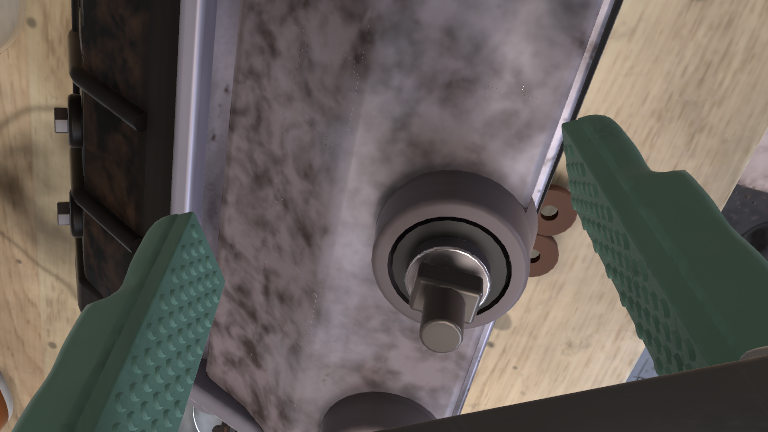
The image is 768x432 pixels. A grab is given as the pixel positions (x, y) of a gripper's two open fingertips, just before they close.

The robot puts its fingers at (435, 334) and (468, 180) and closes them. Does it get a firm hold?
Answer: Yes

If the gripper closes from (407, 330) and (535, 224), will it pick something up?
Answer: Yes

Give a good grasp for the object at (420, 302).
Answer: [[418, 339], [490, 174]]

